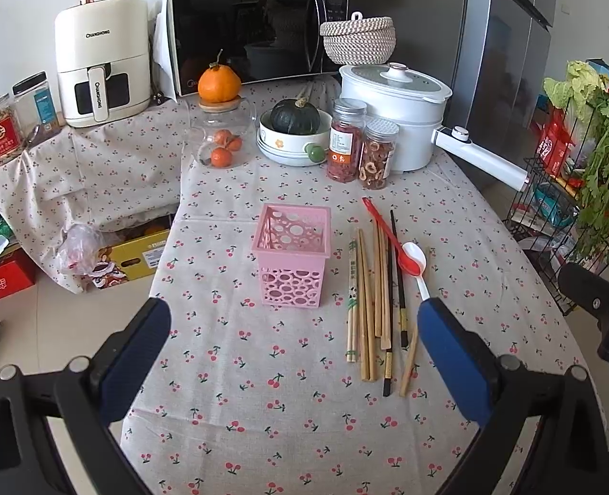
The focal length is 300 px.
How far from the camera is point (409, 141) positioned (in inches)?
19.64

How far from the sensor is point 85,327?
1.950 ft

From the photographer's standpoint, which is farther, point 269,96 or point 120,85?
point 269,96

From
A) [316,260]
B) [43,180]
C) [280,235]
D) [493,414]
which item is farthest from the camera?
[43,180]

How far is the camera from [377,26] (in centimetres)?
45.0

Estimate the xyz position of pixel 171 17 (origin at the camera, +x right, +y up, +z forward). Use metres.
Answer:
(-0.256, 0.435, 0.394)

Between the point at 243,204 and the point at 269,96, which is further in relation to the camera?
the point at 269,96

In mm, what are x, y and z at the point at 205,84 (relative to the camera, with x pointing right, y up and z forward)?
(-175, 287, 445)

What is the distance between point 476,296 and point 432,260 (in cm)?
8.8

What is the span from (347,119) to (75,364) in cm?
47.9

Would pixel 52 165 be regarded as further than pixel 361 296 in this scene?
Yes

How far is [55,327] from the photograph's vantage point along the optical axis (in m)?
0.571

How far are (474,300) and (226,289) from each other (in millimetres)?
336

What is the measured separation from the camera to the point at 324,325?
0.335 meters

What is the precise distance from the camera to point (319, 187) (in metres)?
0.520

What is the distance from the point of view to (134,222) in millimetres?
641

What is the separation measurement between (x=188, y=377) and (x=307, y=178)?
396 millimetres

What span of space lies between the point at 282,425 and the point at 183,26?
0.662m

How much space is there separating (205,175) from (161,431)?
1.447 feet

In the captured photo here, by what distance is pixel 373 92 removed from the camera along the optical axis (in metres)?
0.449

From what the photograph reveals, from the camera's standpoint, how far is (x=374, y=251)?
41.5 cm

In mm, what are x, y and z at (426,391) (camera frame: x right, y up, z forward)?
(132, -159, 274)

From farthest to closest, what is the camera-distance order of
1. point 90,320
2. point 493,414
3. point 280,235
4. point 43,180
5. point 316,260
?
point 90,320 → point 43,180 → point 280,235 → point 316,260 → point 493,414
